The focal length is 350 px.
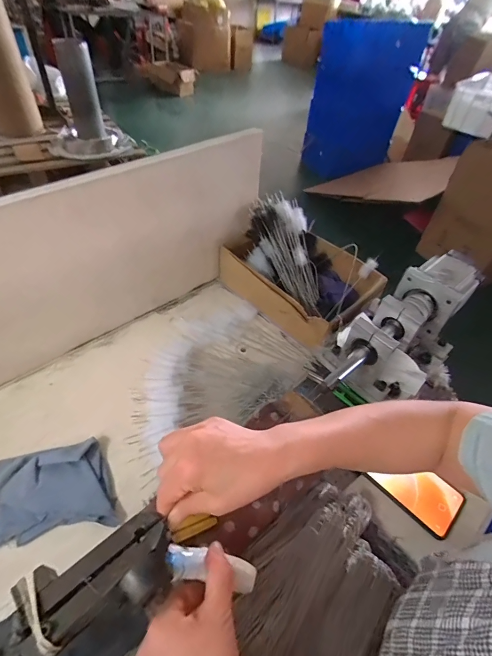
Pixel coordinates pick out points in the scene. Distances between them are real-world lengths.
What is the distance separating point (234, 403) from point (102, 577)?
0.305 m

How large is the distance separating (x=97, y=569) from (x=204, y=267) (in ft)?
1.796

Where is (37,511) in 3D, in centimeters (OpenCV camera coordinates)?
(-25.9, 22.7, 43.3)

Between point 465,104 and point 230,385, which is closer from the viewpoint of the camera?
point 230,385

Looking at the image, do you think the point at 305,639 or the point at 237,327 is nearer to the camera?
the point at 305,639

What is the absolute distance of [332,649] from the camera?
0.361 m

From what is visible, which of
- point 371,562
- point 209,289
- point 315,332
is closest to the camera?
point 371,562

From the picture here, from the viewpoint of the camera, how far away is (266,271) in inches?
27.99

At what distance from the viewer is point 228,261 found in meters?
0.692

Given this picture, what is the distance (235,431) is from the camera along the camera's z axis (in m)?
0.312

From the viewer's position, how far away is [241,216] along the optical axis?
0.694 m

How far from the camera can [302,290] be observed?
2.230 ft

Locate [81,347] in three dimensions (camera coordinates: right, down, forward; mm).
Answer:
(-293, 34, 623)

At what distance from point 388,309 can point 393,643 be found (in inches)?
14.19

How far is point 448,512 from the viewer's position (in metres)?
0.454

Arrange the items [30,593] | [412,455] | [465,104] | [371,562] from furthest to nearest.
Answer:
[465,104] → [371,562] → [412,455] → [30,593]

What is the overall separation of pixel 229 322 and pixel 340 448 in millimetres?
396

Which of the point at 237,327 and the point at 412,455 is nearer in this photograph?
the point at 412,455

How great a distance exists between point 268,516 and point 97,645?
0.203 meters

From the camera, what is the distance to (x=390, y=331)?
491 millimetres

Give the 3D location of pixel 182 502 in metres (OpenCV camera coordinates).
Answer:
(-0.053, 0.146, 0.293)

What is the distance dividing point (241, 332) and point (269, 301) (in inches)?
3.14

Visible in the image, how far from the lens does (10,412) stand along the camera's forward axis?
524 millimetres
